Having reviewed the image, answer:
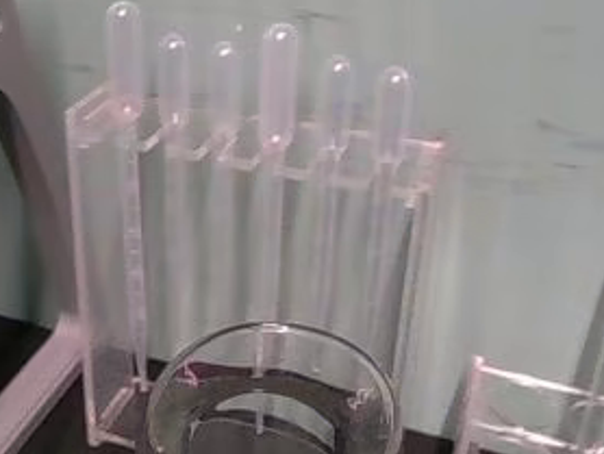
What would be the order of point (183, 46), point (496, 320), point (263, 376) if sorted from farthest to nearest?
point (496, 320)
point (183, 46)
point (263, 376)

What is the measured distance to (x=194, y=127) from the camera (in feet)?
1.18

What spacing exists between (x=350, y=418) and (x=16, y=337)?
1.295 feet

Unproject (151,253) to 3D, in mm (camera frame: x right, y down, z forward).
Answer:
(-82, 14, 462)

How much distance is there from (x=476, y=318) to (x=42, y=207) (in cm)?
22.4

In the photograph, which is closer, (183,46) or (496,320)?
(183,46)

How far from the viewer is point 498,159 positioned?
38.5 cm

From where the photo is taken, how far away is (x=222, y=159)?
34.4 cm

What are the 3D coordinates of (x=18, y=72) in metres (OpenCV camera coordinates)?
(-0.126, -0.068, 0.367)

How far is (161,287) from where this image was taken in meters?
0.47

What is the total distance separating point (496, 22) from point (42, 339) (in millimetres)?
325

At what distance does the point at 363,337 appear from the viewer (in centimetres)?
45.2

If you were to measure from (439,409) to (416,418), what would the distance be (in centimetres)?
1.5

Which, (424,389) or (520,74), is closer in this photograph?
(520,74)

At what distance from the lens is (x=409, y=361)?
1.484ft

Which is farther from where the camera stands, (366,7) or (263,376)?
(366,7)

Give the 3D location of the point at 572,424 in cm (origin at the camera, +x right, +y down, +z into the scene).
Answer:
(12.9, 9.4, 43.2)

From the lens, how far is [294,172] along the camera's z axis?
0.35 m

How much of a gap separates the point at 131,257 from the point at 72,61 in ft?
0.36

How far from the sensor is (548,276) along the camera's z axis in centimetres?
40.7

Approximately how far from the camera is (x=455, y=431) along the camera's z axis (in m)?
0.47

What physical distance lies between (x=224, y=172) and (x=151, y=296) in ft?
0.32

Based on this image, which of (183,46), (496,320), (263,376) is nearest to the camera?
(263,376)
